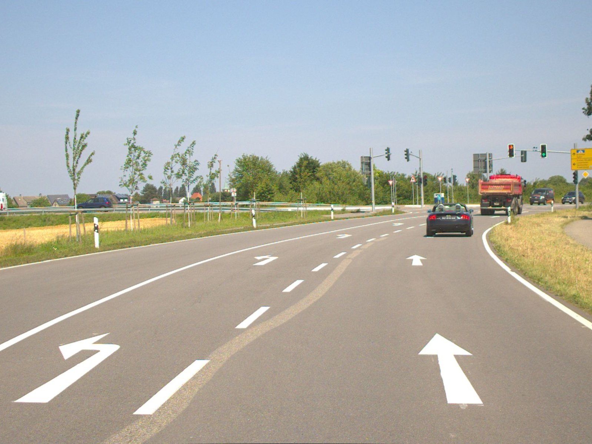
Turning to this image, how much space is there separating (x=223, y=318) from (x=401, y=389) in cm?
605

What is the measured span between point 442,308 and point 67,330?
5389 millimetres

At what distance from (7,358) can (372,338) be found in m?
3.88

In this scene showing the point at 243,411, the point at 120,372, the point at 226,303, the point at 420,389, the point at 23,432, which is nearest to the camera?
the point at 23,432

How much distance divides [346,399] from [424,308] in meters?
7.86

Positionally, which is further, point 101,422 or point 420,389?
point 420,389

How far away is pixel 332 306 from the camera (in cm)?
1736

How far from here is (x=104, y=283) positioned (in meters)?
21.7

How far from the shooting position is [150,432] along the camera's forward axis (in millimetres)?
8087

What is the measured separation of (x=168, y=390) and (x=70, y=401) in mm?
834

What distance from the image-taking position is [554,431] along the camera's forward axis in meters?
8.22

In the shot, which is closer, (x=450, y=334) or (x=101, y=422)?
(x=101, y=422)

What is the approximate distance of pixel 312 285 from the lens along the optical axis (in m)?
21.5

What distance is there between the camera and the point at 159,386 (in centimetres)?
1003

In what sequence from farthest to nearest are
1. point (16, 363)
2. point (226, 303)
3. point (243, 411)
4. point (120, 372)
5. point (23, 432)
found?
point (226, 303) > point (16, 363) > point (120, 372) > point (243, 411) > point (23, 432)

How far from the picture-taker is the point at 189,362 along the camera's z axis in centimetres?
1141

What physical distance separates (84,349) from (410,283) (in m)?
10.3

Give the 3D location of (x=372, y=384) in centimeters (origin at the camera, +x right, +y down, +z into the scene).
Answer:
(61, 128, 1011)

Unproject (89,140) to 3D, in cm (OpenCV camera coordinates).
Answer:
(-985, -386, 6038)

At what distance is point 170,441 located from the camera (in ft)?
25.2

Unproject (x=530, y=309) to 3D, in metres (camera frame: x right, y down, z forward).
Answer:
(3.15, 1.17, 17.09)

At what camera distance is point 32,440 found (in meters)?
7.74
